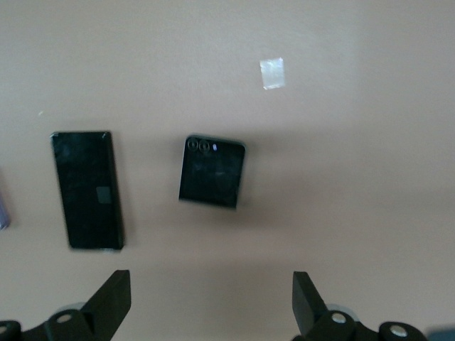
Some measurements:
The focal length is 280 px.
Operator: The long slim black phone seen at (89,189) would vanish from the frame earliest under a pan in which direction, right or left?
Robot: right
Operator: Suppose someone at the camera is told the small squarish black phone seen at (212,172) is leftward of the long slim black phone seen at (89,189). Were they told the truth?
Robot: no
